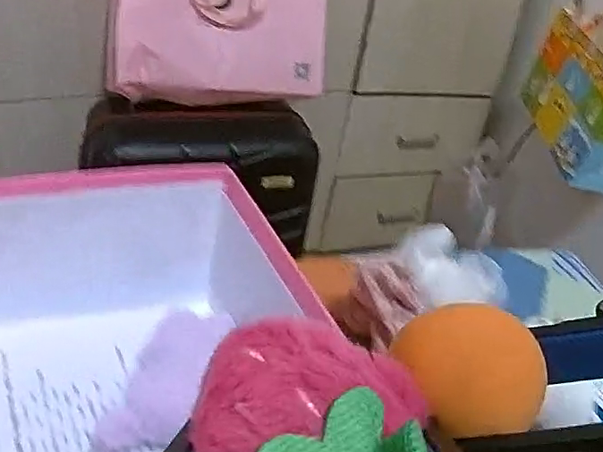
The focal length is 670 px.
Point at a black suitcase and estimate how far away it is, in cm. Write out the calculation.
Pixel: (270, 148)
Endpoints: (100, 102), (314, 189)
Apparent size = √((314 − 100)² + (189 − 102)²) = 231 px
Real size ≈ 36.3 cm
Distance = focal length × real size ÷ apparent size = 670 × 36.3 ÷ 231 = 105.3 cm
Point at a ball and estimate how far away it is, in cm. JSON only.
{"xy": [479, 370], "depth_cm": 15.6}
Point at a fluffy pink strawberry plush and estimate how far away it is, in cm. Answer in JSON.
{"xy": [276, 378], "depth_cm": 14.0}
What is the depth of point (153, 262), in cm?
41.6
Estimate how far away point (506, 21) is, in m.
1.24
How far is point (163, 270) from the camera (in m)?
0.42
